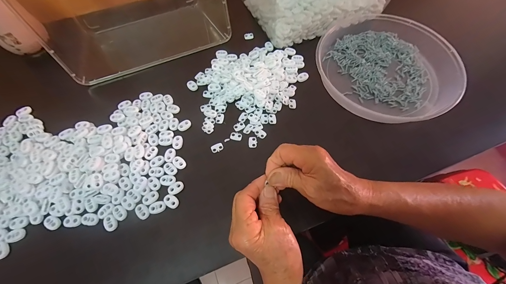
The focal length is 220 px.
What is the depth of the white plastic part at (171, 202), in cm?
30.4
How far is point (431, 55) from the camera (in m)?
0.37
